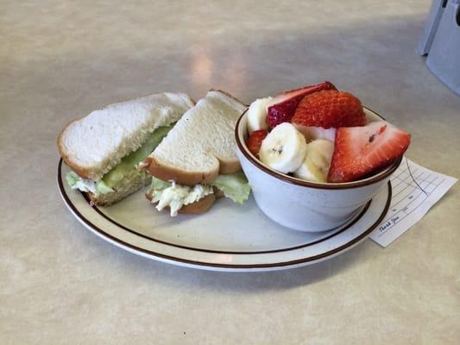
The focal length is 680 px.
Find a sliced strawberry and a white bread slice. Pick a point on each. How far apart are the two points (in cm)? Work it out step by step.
Sliced strawberry: at (366, 150), depth ≈ 46.3 cm
White bread slice: at (116, 132), depth ≈ 53.9 cm
Offset across the image ≈ 18.3 cm
Depth offset = 53.9 − 46.3 = 7.6 cm
Distance = √(offset across the image² + depth offset²) = √(18.3² + 7.6²) = 19.8 cm
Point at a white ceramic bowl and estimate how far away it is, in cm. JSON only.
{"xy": [305, 194], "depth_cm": 46.0}
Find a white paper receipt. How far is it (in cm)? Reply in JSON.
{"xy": [410, 199], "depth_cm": 54.1}
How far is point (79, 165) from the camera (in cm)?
51.2
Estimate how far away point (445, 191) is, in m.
0.55
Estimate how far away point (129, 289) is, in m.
0.47
